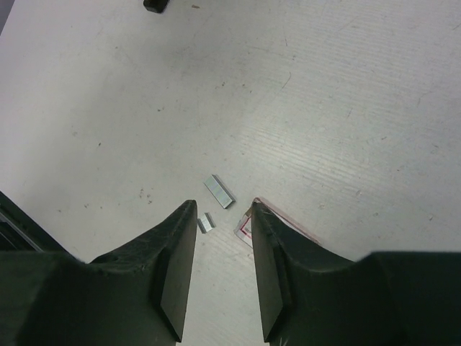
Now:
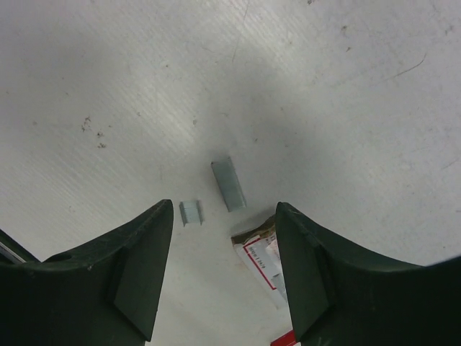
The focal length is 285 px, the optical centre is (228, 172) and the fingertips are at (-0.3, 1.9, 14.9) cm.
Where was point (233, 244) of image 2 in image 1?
[233, 230]
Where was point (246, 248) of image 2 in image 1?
[242, 229]
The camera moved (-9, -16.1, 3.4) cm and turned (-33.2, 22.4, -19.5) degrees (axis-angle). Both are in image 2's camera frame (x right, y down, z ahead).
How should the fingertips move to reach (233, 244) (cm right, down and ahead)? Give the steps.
Match in image 1: (233, 230)
Lens distortion: small
Without the rotation = (233, 230) rotated by (33.2, -22.4, 19.5) degrees = (120, 33)
Parallax in y = 33 - 244 = -211 px
Pixels from centre = 33 - 172 = -139 px
Depth = (focal length * move down - pixels from centre * move ahead) / parallax = (285 * (-16.1) - (-139) * 3.4) / (-211) = (-4588.5 - (-472.6)) / (-211) = -4115.9 / (-211) = 19.5 cm
Right of the camera = (x - centre x) * depth / focal length = (233 - 228) * 19.5 / 285 = 0.3 cm
Down from the camera = (y - centre y) * depth / focal length = (244 - 172) * 19.5 / 285 = 4.9 cm
From the fingertips = (right, down, depth) - fingertips = (0.3, 4.9, 19.5) - (-0.3, 1.9, 14.9) = (0.6, 3.0, 4.6) cm
Would the fingertips close on that exact spot? no
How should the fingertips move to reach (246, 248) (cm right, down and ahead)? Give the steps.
Match in image 1: (242, 229)
Lens distortion: small
Without the rotation = (242, 229) rotated by (33.2, -22.4, 19.5) degrees = (131, 36)
Parallax in y = 36 - 248 = -212 px
Pixels from centre = 36 - 172 = -136 px
Depth = (focal length * move down - pixels from centre * move ahead) / parallax = (285 * (-16.1) - (-136) * 3.4) / (-212) = (-4588.5 - (-462.4)) / (-212) = -4126.1 / (-212) = 19.5 cm
Right of the camera = (x - centre x) * depth / focal length = (246 - 228) * 19.5 / 285 = 1.2 cm
Down from the camera = (y - centre y) * depth / focal length = (248 - 172) * 19.5 / 285 = 5.2 cm
From the fingertips = (right, down, depth) - fingertips = (1.2, 5.2, 19.5) - (-0.3, 1.9, 14.9) = (1.5, 3.3, 4.6) cm
Would the fingertips close on that exact spot? no
